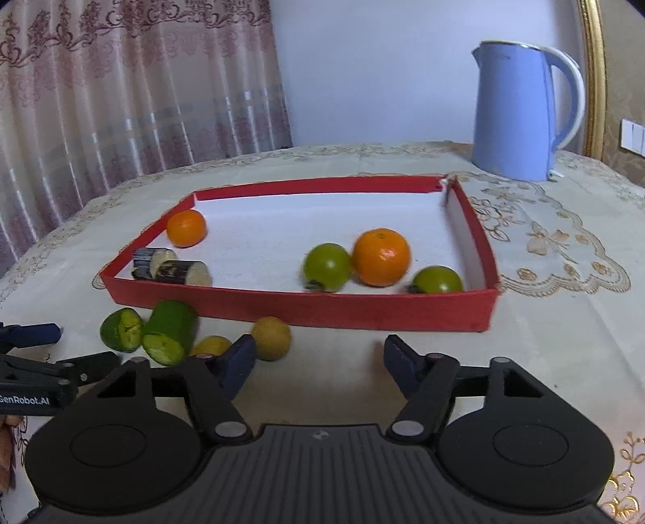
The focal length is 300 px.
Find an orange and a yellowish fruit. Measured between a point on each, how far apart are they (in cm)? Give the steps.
Orange: at (381, 257), depth ~ 20.0 cm
Yellowish fruit: at (272, 335), depth ~ 16.5 cm
Gap across the image ~ 8.1 cm
Depth gap = 20.0 - 16.5 = 3.5 cm
Distance = sqrt(gap across the image**2 + depth gap**2) = sqrt(8.1**2 + 3.5**2) = 8.8 cm
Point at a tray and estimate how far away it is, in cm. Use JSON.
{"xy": [263, 228], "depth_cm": 31.2}
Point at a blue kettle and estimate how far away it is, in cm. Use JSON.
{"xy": [516, 140], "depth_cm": 36.1}
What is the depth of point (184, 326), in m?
0.177
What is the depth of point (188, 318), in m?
0.185
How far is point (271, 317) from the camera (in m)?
0.175
